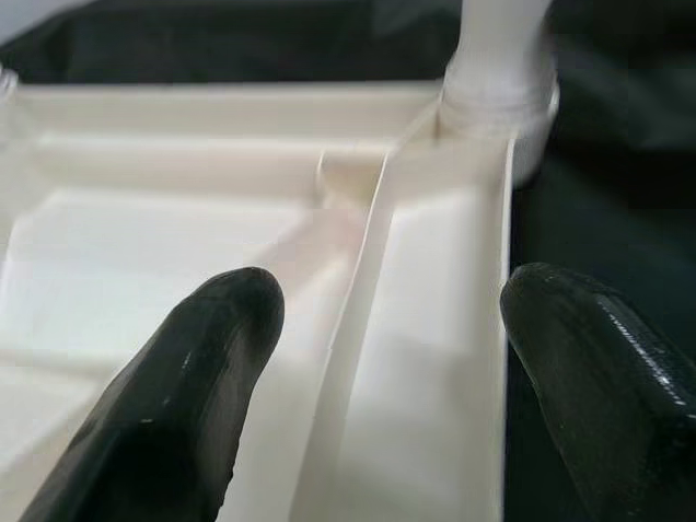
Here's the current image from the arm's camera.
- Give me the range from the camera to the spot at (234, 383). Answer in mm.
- 72 mm.
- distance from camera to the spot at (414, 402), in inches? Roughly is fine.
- 6 in.
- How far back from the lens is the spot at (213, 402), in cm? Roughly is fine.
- 6 cm.
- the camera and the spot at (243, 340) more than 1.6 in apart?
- Yep.
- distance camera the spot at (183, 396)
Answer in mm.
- 59 mm.
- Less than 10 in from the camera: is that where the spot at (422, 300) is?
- Yep.
